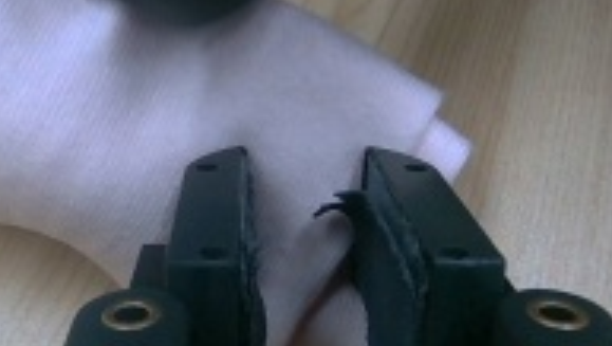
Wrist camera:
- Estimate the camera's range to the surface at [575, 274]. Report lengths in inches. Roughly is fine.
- roughly 5 inches
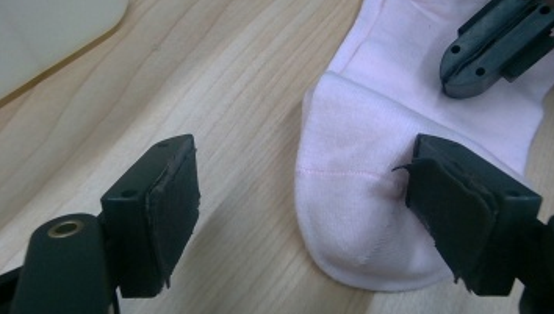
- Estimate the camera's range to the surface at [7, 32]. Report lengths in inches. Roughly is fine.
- roughly 4 inches
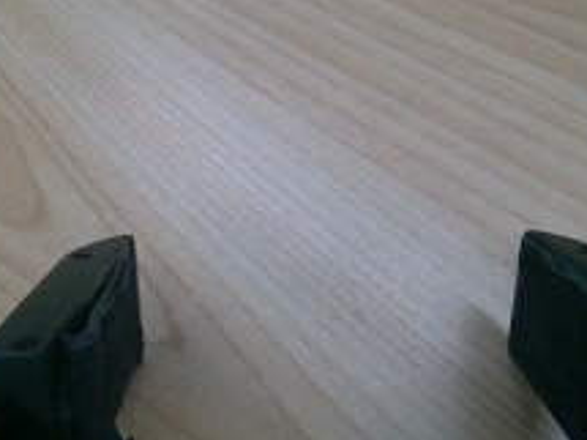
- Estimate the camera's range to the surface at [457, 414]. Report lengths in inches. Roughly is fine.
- roughly 4 inches
